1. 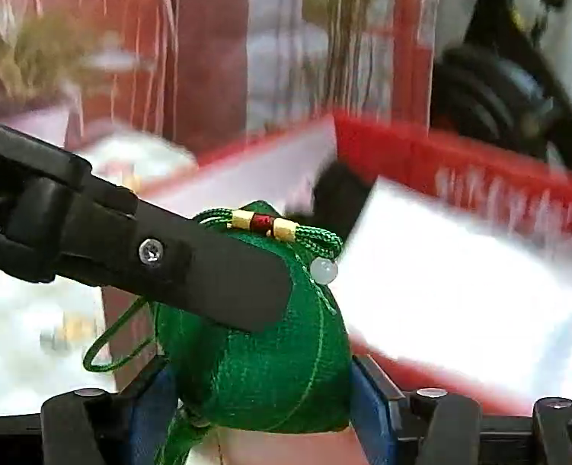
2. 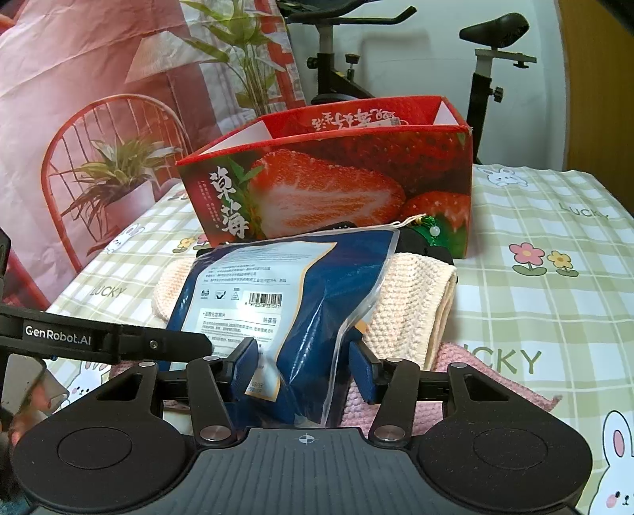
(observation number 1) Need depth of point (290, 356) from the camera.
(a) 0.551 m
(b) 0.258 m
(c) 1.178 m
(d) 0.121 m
(d) 0.121 m
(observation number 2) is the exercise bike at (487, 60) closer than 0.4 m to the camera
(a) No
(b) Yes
(a) No
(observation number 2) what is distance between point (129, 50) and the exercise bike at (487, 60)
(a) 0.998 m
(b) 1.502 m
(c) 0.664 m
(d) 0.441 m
(a) 0.998 m
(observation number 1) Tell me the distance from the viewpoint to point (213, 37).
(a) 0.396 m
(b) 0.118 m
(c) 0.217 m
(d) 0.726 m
(d) 0.726 m
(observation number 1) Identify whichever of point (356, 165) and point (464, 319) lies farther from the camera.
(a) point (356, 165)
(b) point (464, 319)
(a) point (356, 165)
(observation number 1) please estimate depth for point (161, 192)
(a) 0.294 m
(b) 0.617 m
(a) 0.294 m
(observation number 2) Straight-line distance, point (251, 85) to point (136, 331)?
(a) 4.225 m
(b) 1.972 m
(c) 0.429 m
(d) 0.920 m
(d) 0.920 m
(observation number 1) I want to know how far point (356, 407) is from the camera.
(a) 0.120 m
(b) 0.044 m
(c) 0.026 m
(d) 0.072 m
(a) 0.120 m
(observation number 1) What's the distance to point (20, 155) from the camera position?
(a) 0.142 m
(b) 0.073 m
(b) 0.073 m
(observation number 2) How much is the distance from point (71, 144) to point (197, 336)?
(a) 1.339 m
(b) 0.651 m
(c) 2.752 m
(b) 0.651 m
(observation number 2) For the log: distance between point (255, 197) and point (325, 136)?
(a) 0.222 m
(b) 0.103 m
(b) 0.103 m
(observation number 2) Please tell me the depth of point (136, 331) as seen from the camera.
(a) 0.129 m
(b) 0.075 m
(a) 0.129 m
